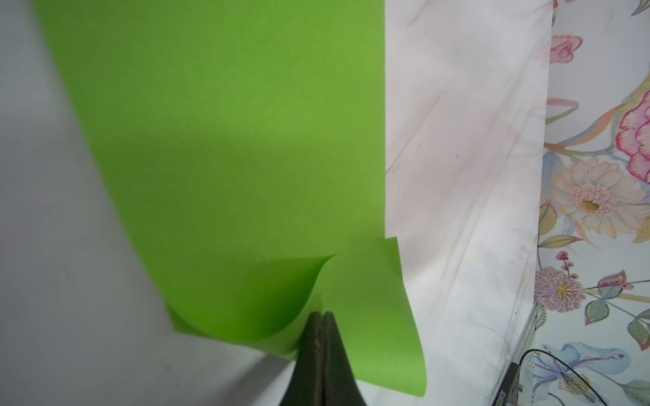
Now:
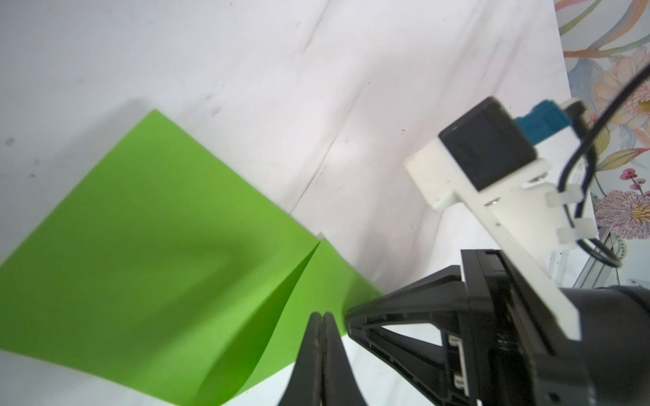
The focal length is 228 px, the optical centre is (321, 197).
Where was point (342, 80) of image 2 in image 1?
[429, 77]
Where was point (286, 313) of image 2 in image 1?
hidden
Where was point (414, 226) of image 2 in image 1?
[444, 259]
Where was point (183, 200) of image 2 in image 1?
[253, 139]
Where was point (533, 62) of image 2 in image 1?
[531, 139]
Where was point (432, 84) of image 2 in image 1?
[481, 121]
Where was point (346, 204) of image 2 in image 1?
[404, 216]
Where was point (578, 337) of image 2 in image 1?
out of view
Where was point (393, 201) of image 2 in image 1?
[437, 227]
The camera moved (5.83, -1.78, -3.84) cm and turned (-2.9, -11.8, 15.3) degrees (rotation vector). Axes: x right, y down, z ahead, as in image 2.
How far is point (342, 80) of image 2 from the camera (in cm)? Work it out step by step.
Same point in image 1: (429, 77)
Lens distortion: small, but non-square pixels can throw off triangulation
Depth by eye ~ 16.2 cm
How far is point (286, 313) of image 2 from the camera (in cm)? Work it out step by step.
Same point in image 1: hidden, so can't triangulate
Depth by eye ~ 13.7 cm
